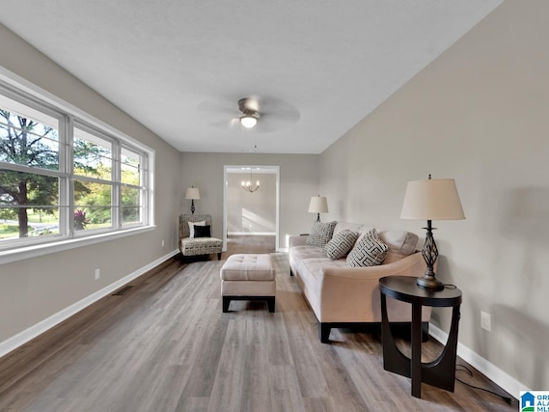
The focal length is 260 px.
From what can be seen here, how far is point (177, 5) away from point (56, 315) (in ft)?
9.59

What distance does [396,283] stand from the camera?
1864 mm

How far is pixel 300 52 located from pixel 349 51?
1.38 feet

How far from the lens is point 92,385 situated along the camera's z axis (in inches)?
64.6

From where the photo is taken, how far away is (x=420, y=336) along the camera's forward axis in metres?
1.64

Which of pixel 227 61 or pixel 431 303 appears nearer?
pixel 431 303

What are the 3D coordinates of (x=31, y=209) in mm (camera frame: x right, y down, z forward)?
(-2276, 36, 2302)

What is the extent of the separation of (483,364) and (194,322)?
2394 mm

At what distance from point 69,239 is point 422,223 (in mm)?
3656

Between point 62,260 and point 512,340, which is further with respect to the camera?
point 62,260

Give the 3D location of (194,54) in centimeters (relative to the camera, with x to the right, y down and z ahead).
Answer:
(-72, -135, 224)

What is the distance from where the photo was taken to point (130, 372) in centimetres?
177

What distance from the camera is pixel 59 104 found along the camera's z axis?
2453 millimetres

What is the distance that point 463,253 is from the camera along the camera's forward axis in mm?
2070

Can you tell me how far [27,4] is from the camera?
5.58 ft

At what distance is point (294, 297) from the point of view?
3.35m

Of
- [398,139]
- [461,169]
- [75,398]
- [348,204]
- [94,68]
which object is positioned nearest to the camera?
[75,398]

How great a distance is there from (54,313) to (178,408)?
1.83m

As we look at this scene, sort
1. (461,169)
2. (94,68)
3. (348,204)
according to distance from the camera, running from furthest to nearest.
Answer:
(348,204)
(94,68)
(461,169)

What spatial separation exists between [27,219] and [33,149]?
66 centimetres

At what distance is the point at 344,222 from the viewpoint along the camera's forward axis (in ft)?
14.4

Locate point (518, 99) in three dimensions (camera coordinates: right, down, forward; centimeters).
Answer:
(151, -66, 164)

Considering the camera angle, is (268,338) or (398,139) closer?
(268,338)
